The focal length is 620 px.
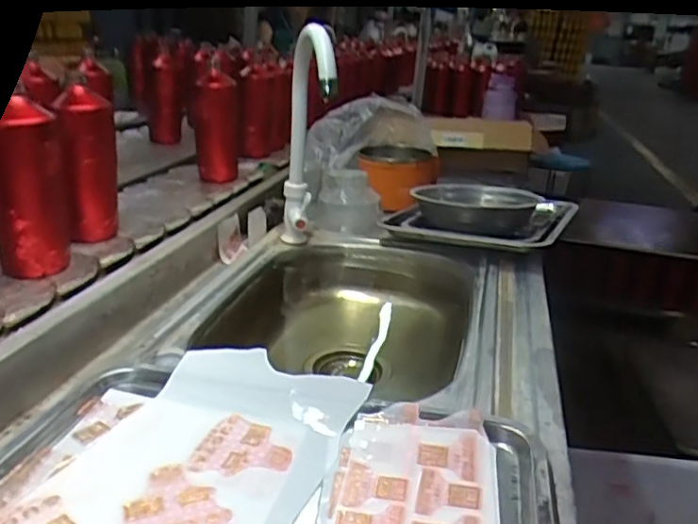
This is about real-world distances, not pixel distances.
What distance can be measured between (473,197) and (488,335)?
0.438 metres

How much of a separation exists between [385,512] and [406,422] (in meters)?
0.094

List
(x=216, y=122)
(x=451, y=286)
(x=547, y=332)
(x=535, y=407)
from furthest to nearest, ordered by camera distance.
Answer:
(x=216, y=122), (x=451, y=286), (x=547, y=332), (x=535, y=407)

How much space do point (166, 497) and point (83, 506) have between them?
0.175ft

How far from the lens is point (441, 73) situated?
2110 millimetres

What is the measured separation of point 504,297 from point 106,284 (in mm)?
469

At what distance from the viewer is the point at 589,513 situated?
116.0 cm

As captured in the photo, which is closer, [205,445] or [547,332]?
[205,445]

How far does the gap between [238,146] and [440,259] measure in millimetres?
523

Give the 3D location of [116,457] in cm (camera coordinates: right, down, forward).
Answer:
(-17.5, 14.7, 46.3)

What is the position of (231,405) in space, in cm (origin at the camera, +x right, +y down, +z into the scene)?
(-10.1, 12.4, 53.0)

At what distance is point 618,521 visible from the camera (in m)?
1.163

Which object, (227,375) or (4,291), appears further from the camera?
(4,291)

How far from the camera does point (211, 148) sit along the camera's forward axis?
114.1cm

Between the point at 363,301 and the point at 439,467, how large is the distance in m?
0.407

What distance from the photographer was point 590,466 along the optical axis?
1.135 m

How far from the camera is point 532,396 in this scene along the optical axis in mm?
550

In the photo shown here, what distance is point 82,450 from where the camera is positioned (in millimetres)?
467

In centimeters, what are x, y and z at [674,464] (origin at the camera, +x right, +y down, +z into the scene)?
(59.6, 37.0, 112.6)

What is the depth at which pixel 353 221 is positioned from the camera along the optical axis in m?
0.992

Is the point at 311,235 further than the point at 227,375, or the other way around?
the point at 311,235

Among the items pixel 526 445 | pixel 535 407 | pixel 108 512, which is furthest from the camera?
pixel 535 407

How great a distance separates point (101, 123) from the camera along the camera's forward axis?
0.791 m
